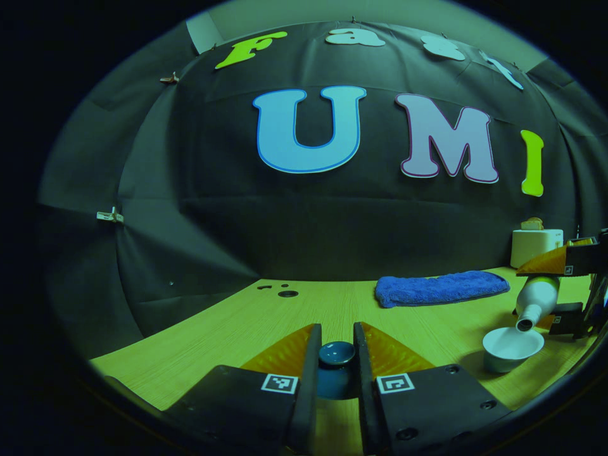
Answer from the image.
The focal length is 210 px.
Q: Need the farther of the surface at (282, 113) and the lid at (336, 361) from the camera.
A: the surface at (282, 113)
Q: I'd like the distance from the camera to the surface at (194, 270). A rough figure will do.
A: 58 centimetres
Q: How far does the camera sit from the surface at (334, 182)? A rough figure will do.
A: 54 centimetres
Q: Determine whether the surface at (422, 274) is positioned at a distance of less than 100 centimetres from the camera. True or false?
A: true
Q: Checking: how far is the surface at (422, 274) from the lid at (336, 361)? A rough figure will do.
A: 61 centimetres
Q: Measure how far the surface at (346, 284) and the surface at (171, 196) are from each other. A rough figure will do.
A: 65 centimetres
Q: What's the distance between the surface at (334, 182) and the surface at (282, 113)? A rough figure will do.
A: 29 centimetres
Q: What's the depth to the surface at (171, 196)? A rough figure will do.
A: 56 centimetres
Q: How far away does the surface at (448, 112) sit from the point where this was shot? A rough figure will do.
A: 42 centimetres
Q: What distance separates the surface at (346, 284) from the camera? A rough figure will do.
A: 59 centimetres
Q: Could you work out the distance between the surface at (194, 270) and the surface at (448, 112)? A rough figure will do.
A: 100 centimetres
